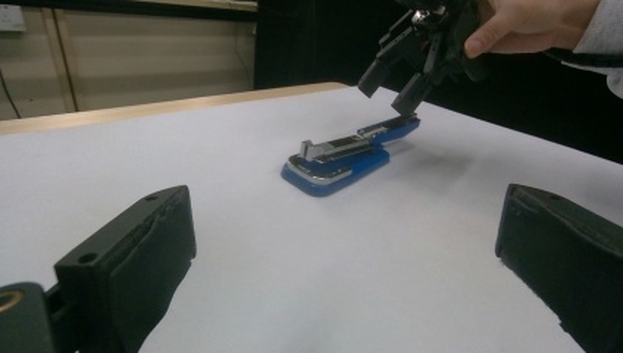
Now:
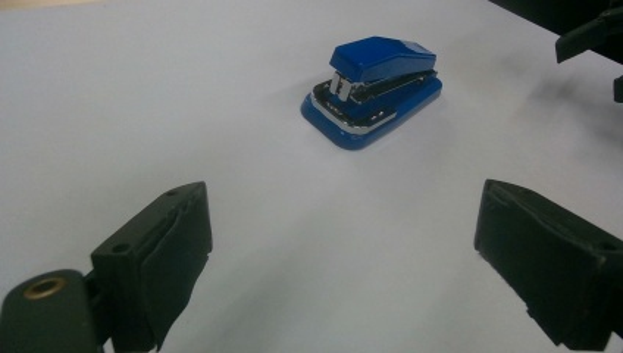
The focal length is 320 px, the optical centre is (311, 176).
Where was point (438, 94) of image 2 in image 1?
[387, 161]
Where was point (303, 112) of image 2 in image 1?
[282, 175]
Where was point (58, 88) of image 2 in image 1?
[101, 169]
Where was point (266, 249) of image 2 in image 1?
[257, 259]
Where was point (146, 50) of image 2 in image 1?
[164, 144]
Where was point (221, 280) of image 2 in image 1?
[222, 278]
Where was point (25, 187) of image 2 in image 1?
[78, 226]
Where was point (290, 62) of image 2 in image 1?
[271, 147]
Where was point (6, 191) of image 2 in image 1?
[65, 229]
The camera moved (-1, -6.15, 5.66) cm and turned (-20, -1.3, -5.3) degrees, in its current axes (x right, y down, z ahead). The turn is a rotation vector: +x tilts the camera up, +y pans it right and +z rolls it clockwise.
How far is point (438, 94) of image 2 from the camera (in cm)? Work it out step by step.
In image 1: (387, 161)
Lens distortion: small
With the camera's turn undone = (387, 161) rotated by (20, 1.3, 5.3) degrees = (408, 50)
Shift in y = 50 - 94 = -44 px
Pixels from centre = 50 - 176 = -126 px
Depth = (focal length * move down - pixels from centre * move ahead) / shift = (320 * (-6.15) - (-126) * 5.66) / (-44) = (-1968 - (-713.16)) / (-44) = -1254.84 / (-44) = 28.5 cm
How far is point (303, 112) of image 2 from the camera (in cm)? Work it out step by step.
In image 1: (282, 175)
Lens distortion: small
With the camera's turn undone = (282, 175) rotated by (20, 1.3, 5.3) degrees = (293, 56)
Shift in y = 56 - 112 = -56 px
Pixels from centre = 56 - 176 = -120 px
Depth = (focal length * move down - pixels from centre * move ahead) / shift = (320 * (-6.15) - (-120) * 5.66) / (-56) = (-1968 - (-679.2)) / (-56) = -1288.8 / (-56) = 23.0 cm
